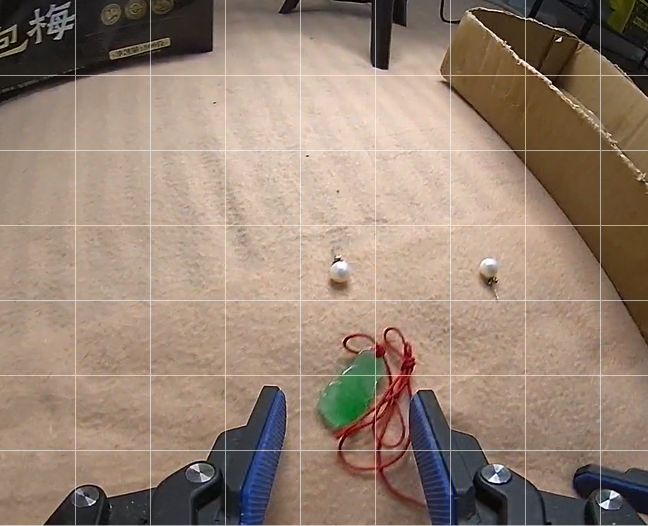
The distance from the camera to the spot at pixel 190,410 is 12 centimetres.
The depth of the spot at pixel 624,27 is 130 centimetres.
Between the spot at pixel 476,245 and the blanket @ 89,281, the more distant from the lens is the spot at pixel 476,245.
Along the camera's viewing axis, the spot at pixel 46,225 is 16 centimetres out.
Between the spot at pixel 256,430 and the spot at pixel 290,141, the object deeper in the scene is the spot at pixel 290,141.
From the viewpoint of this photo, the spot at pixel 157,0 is 21 centimetres away.
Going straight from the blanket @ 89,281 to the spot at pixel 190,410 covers 7 centimetres.
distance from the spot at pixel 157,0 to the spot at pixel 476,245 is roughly 26 centimetres
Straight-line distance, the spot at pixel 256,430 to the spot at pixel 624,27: 237 centimetres.
